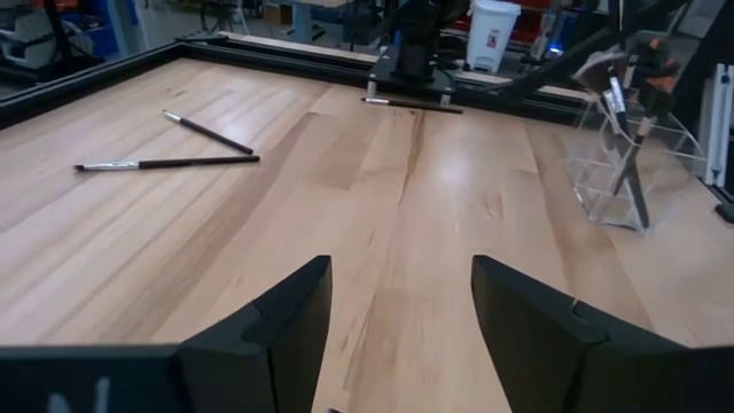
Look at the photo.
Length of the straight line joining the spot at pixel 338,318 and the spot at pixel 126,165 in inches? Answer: 9.5 inches
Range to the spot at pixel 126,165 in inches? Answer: 12.6 inches
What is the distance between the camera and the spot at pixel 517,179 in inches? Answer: 15.0 inches
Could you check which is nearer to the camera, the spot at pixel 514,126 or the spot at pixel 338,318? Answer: the spot at pixel 338,318
